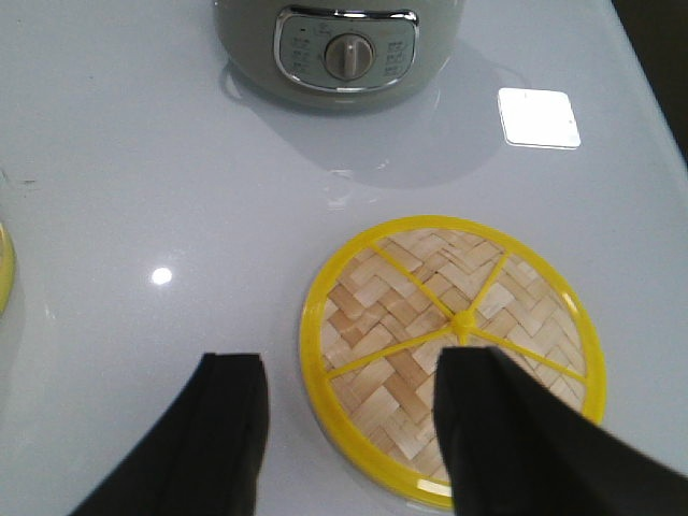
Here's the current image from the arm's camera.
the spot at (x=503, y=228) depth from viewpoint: 18.6 inches.
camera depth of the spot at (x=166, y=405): 14.3 inches.
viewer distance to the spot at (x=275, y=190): 18.6 inches.
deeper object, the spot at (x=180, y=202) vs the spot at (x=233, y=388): The spot at (x=180, y=202).
